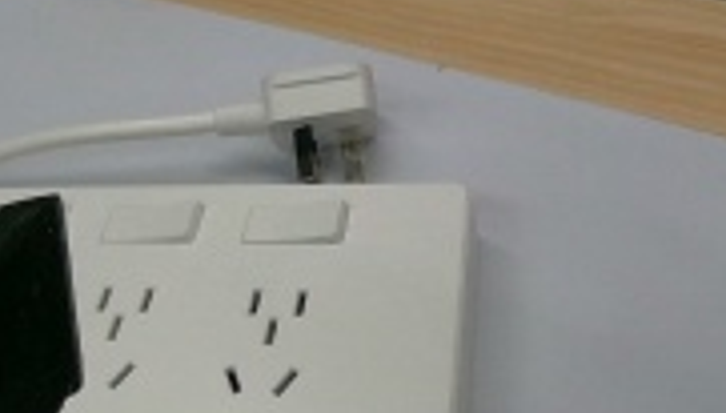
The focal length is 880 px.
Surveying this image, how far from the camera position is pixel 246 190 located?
10.30 inches

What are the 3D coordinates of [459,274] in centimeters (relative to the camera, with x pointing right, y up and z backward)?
(2.5, -1.8, -22.9)

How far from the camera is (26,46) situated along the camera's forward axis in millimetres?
377

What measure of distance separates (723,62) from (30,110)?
10.70 inches

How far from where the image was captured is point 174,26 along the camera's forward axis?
1.209 ft

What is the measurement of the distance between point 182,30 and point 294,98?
0.378ft

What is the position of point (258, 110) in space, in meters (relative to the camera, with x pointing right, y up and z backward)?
(-0.034, 0.032, -0.284)

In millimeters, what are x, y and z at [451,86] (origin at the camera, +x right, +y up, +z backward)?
(32, 44, -314)

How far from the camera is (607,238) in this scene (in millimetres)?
259

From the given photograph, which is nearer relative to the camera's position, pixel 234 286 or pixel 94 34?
pixel 234 286

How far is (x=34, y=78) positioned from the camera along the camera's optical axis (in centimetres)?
36.2

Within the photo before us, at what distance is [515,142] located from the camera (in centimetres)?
29.1

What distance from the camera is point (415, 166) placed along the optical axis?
292 millimetres

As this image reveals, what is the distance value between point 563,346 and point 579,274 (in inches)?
0.96

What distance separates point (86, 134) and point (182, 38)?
0.277 ft

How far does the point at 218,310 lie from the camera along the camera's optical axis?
0.236 metres

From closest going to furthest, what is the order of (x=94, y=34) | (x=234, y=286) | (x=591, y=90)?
(x=234, y=286), (x=591, y=90), (x=94, y=34)

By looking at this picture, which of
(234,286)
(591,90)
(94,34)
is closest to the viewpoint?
(234,286)

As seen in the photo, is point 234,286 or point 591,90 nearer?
point 234,286

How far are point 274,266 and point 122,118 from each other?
4.96 inches

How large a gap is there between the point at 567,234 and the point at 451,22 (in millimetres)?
143

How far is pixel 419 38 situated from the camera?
0.369 m
